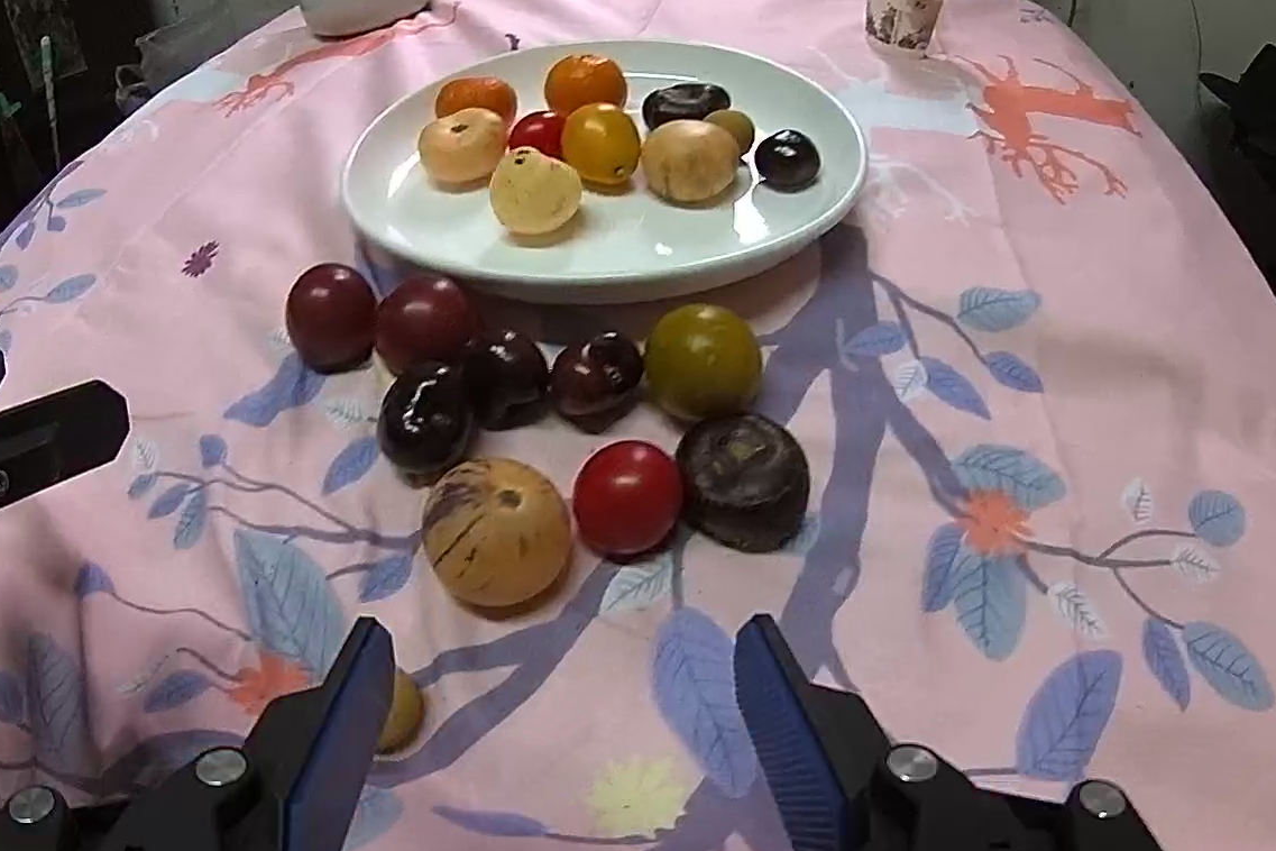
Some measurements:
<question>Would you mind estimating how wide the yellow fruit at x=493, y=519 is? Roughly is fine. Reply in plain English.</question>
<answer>4 centimeters wide.</answer>
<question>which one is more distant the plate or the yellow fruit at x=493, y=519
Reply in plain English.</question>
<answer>The plate is farther.</answer>
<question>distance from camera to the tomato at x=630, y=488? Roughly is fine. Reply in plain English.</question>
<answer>Approximately 19 centimeters.</answer>
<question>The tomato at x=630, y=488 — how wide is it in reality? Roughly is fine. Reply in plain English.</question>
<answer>I'd put it at 3 centimeters.</answer>
